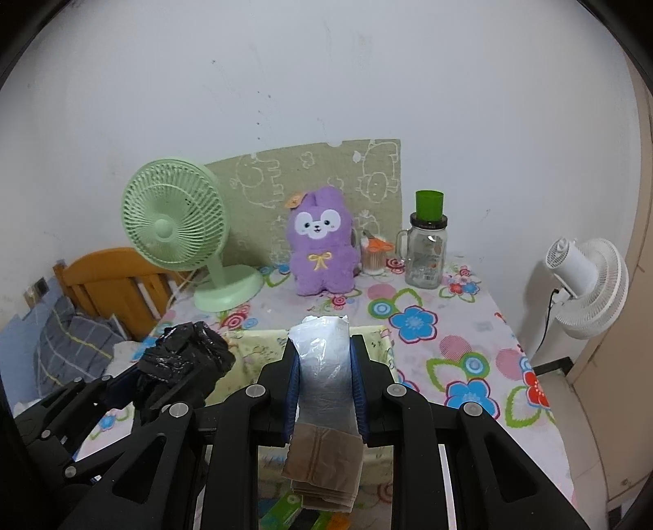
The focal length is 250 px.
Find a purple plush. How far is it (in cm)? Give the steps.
Pixel: (325, 258)
Opposite edges: (290, 244), (350, 238)
Apparent size = √((350 - 290)² + (244 - 238)²) = 60 px
Physical size ≈ 12.1 cm
Distance = focal length × physical size / apparent size = 250 × 12.1 / 60 = 50.4 cm
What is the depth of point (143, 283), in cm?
69.4
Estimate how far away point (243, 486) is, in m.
0.039
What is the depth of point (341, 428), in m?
0.092
